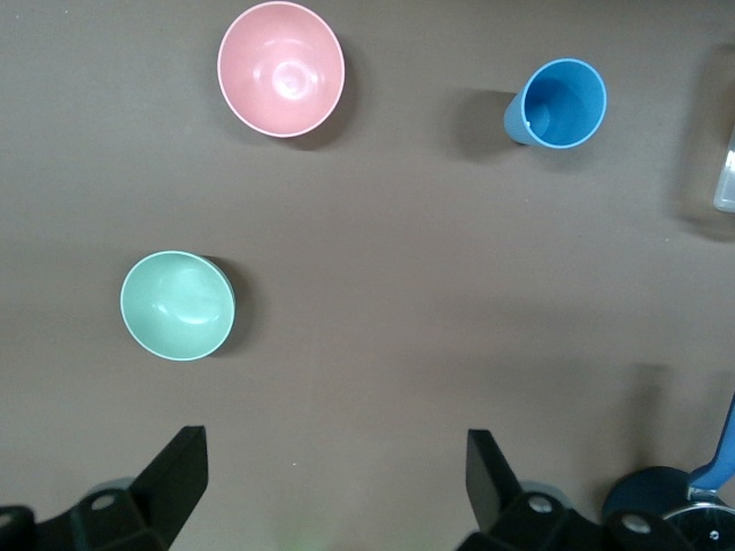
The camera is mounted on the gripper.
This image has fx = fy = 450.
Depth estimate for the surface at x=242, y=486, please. 25.1 in
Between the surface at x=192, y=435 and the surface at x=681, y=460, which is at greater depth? The surface at x=681, y=460
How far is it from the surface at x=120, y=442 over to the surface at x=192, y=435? 23.5 in
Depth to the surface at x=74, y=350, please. 23.5 in
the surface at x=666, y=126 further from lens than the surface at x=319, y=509 No
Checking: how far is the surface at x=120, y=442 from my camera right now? 24.5 in
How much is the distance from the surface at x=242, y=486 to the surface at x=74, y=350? 11.8 in
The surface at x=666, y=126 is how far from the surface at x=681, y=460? 18.2 in
